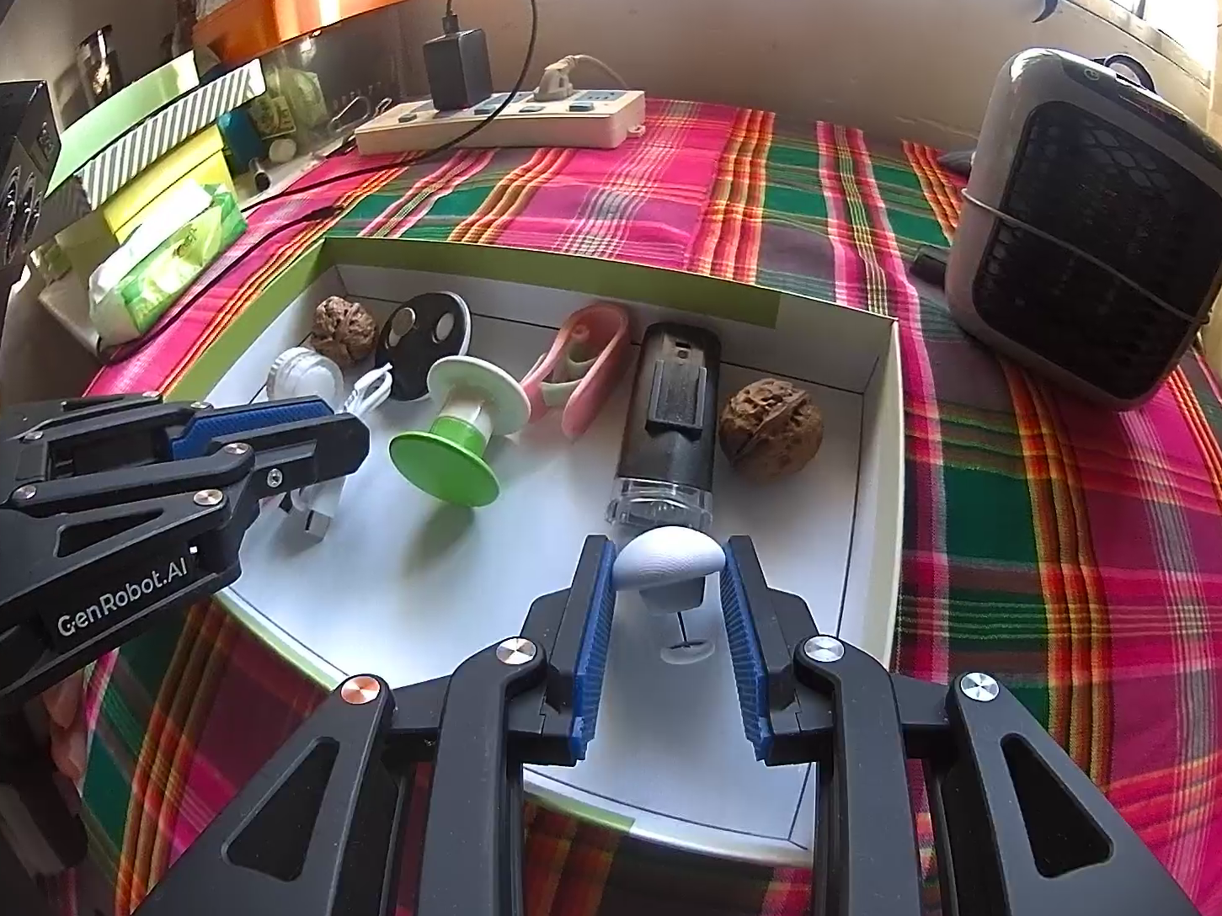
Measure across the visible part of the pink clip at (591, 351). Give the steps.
Real span ≈ 4.2 cm
Endpoints: (551, 409), (622, 307)
Span in the image = √((622 − 551)² + (409 − 307)²) = 124 px
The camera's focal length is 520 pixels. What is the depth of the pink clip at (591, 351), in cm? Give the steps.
Depth = focal length × real span / span in the image = 520 × 4.2 / 124 = 17.6 cm
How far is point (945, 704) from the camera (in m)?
0.066
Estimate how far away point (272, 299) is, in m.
0.173
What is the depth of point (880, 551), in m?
0.112
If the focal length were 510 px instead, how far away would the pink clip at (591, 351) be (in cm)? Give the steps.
Depth = focal length × real span / span in the image = 510 × 4.2 / 124 = 17.3 cm
